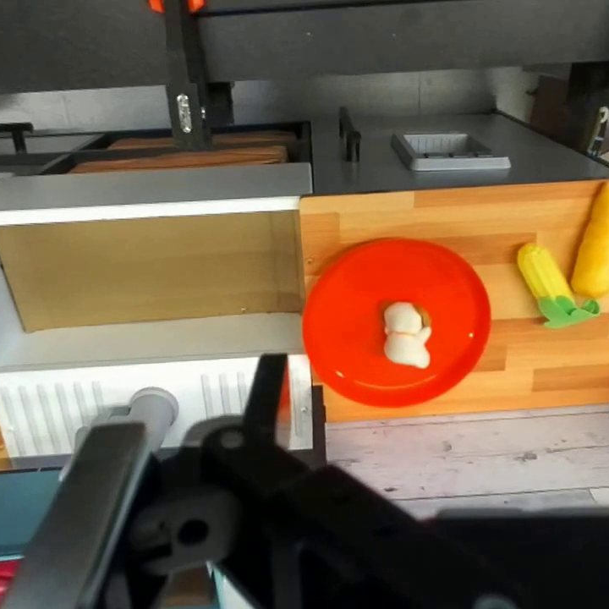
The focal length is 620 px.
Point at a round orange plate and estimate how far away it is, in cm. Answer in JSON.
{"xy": [343, 372], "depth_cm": 64.0}
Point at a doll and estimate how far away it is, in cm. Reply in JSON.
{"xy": [406, 334], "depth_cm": 58.6}
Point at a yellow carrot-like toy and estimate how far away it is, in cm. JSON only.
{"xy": [601, 240], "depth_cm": 56.6}
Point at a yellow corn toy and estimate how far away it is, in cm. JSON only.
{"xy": [543, 274], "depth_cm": 57.4}
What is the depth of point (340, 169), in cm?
68.7
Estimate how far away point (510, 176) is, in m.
0.623
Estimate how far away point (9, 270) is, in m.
0.698
